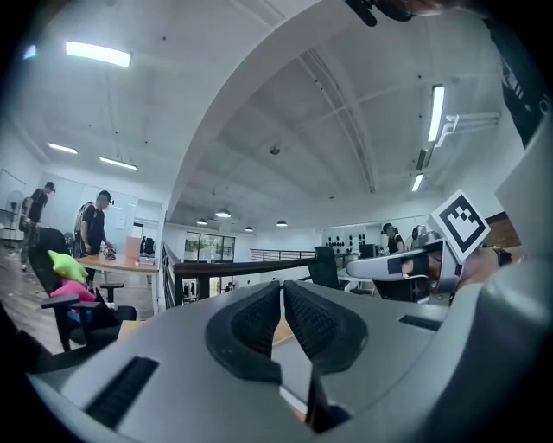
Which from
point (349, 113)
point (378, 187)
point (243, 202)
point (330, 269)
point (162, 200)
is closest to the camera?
point (330, 269)

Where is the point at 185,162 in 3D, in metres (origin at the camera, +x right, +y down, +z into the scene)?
(-1.259, -0.768, 1.471)

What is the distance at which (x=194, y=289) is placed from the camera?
226.04 inches

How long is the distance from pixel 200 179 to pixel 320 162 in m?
4.265

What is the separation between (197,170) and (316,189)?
180.09 inches

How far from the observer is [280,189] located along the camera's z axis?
5370 mm

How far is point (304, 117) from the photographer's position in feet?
7.190

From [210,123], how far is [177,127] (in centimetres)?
247.2

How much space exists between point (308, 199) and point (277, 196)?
1.569m

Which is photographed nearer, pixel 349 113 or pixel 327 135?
pixel 349 113

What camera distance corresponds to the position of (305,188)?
5.218 meters

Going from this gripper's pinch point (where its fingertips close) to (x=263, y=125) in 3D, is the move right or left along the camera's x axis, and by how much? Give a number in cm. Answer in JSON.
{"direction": "left", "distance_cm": 31.6}

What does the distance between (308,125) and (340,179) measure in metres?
2.628

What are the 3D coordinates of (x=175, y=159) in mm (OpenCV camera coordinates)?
(-3207, -1857, 3267)

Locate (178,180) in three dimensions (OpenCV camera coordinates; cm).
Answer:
(-176.2, -68.0, 193.0)

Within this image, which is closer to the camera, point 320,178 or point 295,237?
point 320,178

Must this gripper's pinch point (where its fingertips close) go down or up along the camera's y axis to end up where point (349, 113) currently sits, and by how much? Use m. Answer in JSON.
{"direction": "up", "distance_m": 1.917}

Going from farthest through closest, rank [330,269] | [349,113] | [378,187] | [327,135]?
1. [378,187]
2. [327,135]
3. [349,113]
4. [330,269]

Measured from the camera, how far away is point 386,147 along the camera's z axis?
2476 millimetres

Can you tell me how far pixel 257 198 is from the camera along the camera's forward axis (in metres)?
6.172

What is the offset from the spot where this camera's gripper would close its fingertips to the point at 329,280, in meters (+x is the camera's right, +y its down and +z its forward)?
(0.574, 0.649, 1.234)

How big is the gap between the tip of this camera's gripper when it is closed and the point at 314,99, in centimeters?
279.2

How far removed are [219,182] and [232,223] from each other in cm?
272.2

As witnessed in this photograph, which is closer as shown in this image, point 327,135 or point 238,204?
point 327,135

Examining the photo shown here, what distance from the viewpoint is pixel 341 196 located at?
224.81 inches

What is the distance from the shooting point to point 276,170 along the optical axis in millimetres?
4134

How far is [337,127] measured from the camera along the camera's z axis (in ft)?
7.646
